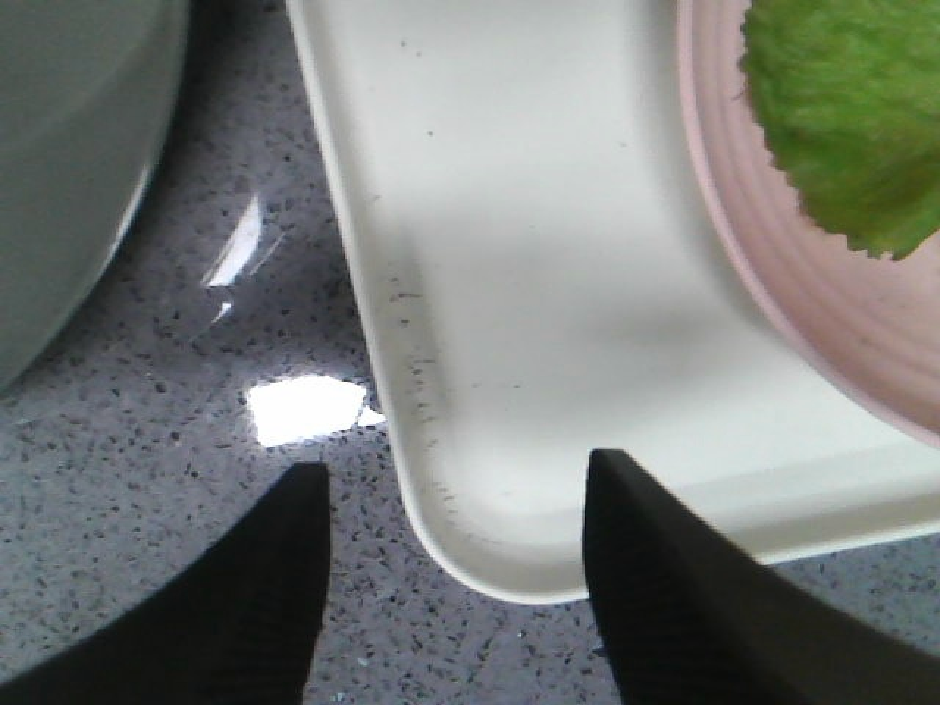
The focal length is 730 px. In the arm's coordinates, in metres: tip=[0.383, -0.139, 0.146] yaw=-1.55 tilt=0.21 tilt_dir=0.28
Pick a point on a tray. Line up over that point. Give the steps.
Tray: at (555, 309)
Spot straight below the gripper: (462, 393)
Offset right in the picture ≈ 0.022 m
Offset up in the picture ≈ 0.023 m
Picture right, in the arm's axes = (cos(yaw), sin(yaw)) = (cos(-1.55), sin(-1.55)) = (0.021, -1.000)
Picture up, in the arm's axes = (-sin(yaw), cos(yaw)) = (1.000, 0.021)
Move = offset right * picture right + offset up * picture up = 0.022 * (0.021, -1.000) + 0.023 * (1.000, 0.021) = (0.023, -0.022) m
New position = tip + move = (0.383, -0.139) + (0.023, -0.022) = (0.406, -0.161) m
Distance to move = sqrt(0.023^2 + (-0.022)^2) = 0.032 m
Lined up to begin with (within 0.02 m)? 0.032 >= 0.02, so no
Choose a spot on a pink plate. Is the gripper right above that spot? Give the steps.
Pink plate: at (859, 315)
Spot straight below the gripper: (462, 393)
Offset right in the picture ≈ 0.097 m
Offset up in the picture ≈ 0.023 m
Picture right, in the arm's axes = (cos(yaw), sin(yaw)) = (cos(-1.55), sin(-1.55)) = (0.021, -1.000)
Picture up, in the arm's axes = (-sin(yaw), cos(yaw)) = (1.000, 0.021)
Move = offset right * picture right + offset up * picture up = 0.097 * (0.021, -1.000) + 0.023 * (1.000, 0.021) = (0.025, -0.097) m
New position = tip + move = (0.383, -0.139) + (0.025, -0.097) = (0.408, -0.236) m
Distance to move = sqrt(0.025^2 + (-0.097)^2) = 0.100 m
Lined up (within 0.02 m)? 0.100 >= 0.02, so no
